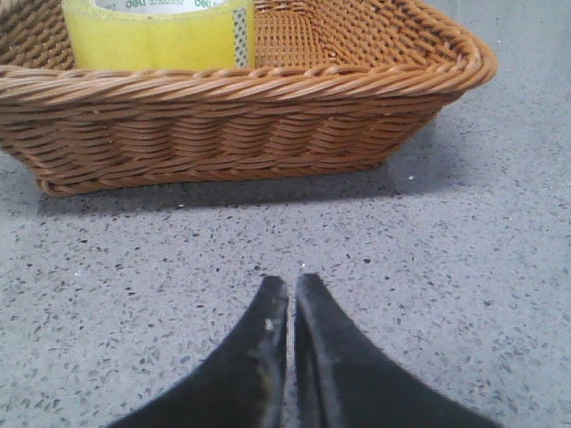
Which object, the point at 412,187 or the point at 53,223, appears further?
the point at 412,187

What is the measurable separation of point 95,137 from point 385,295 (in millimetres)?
128

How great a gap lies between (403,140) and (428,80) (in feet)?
0.150

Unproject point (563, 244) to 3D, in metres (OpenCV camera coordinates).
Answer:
(0.120, 0.013, 0.206)

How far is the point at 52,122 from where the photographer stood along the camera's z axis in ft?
0.579

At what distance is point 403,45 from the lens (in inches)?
10.65

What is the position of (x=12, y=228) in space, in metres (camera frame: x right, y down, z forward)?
(-0.116, 0.006, 0.206)

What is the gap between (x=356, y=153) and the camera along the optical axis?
228 millimetres

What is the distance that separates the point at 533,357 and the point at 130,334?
135 millimetres

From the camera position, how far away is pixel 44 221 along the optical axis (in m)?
0.210

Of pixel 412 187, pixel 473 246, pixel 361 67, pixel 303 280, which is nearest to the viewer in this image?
pixel 303 280

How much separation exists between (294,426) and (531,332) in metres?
0.090

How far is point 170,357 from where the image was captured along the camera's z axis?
0.516 feet

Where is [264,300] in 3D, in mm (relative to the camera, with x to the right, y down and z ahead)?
(-4, 17, 97)

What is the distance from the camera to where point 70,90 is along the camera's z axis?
16.1 centimetres

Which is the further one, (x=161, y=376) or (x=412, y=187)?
(x=412, y=187)

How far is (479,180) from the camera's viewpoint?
0.244m

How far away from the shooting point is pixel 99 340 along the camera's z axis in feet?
0.531

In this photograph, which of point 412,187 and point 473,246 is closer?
point 473,246

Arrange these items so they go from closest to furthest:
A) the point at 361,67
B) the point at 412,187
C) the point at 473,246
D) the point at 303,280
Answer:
the point at 303,280 < the point at 361,67 < the point at 473,246 < the point at 412,187

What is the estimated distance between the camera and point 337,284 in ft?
0.604

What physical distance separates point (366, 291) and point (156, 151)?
0.342 ft

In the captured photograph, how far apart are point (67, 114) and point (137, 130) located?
2.5 cm
